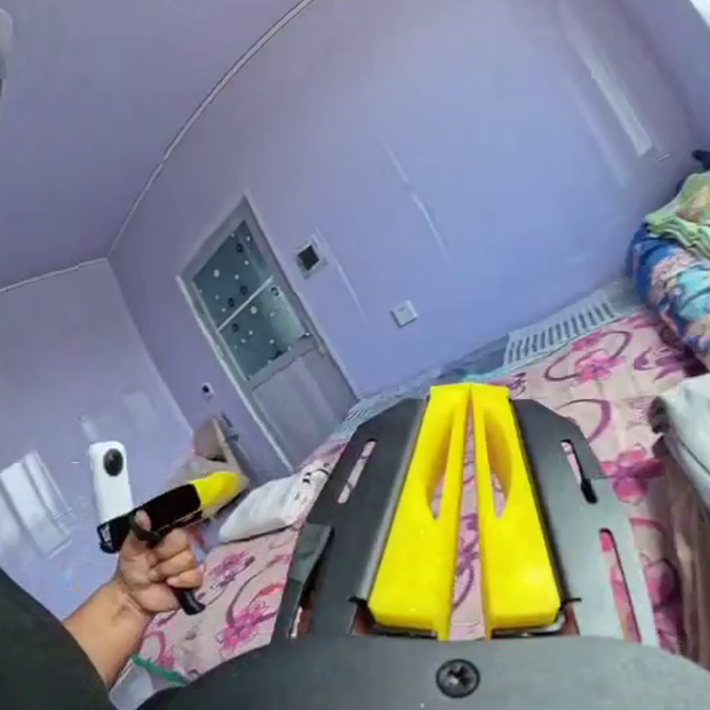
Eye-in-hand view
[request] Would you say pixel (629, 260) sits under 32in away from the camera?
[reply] no
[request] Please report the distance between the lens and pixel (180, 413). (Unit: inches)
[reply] around 125.1in
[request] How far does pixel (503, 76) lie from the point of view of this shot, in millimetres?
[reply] around 1393mm
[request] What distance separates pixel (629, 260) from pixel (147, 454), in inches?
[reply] around 132.7in
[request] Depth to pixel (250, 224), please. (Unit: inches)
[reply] around 89.5in
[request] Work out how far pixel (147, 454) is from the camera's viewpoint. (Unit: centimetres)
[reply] around 280.5cm
